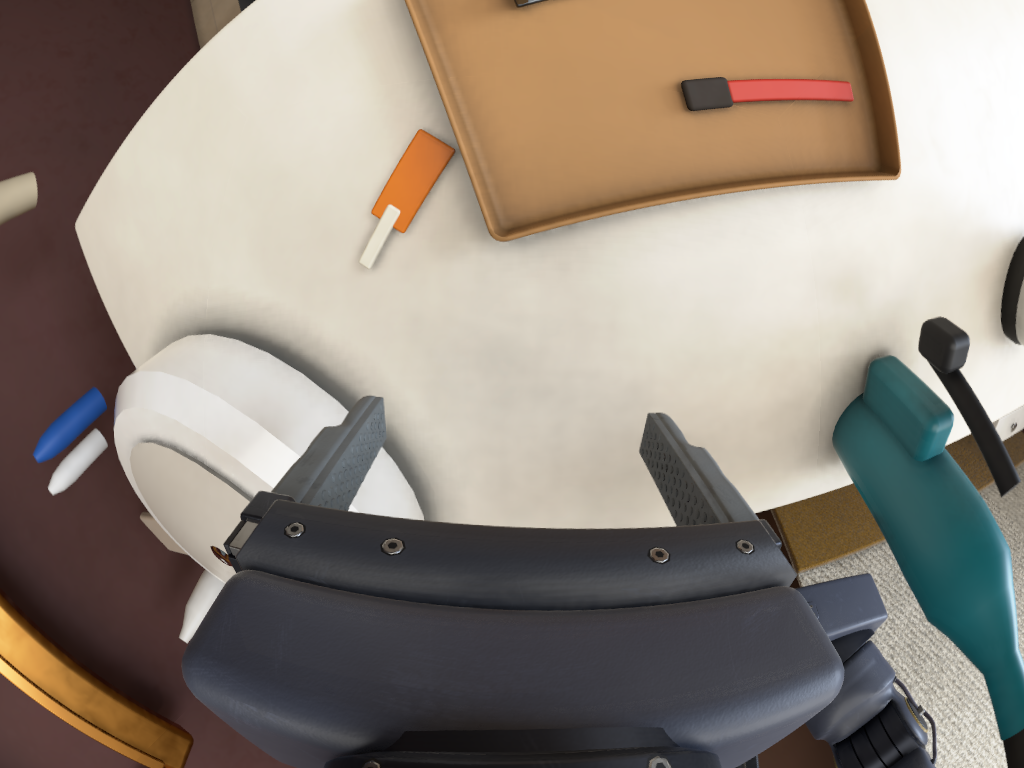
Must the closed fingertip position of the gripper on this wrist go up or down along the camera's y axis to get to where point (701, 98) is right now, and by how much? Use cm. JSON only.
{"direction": "up", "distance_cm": 16.6}

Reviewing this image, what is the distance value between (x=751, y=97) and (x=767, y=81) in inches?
0.64

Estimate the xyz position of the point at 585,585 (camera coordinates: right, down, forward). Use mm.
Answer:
(13, 35, 61)

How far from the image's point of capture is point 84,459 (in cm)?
38.4

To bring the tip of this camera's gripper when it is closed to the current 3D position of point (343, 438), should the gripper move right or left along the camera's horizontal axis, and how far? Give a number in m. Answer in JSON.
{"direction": "left", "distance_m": 0.058}

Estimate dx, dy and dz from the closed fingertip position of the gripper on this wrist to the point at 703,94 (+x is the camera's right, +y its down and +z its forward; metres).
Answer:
(0.098, -0.169, -0.014)

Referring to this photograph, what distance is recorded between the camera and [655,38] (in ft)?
0.46

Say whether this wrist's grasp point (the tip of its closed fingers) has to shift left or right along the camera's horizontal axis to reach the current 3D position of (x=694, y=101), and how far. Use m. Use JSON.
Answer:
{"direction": "right", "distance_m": 0.093}

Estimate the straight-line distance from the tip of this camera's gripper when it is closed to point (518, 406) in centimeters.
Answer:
11.6

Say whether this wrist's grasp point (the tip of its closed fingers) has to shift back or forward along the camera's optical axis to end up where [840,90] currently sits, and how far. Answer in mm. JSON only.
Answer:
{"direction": "back", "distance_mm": 39}

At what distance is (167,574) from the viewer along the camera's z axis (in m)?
0.59

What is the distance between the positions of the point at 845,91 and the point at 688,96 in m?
0.11

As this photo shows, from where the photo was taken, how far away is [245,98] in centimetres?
17.2

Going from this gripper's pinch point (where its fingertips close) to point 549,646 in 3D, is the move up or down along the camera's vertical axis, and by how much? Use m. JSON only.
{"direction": "down", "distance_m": 0.020}

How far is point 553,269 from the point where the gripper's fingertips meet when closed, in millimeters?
107

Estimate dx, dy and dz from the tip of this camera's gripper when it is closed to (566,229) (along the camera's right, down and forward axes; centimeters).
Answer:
(2.9, -10.5, 4.7)

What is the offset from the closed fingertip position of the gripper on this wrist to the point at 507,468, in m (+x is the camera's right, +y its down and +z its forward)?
(-0.005, 0.051, 0.150)

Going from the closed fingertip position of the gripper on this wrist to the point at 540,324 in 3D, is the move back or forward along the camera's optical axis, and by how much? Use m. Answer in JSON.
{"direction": "forward", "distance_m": 0.080}

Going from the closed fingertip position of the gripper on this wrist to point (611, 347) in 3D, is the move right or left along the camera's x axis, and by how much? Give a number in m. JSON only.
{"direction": "right", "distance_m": 0.062}
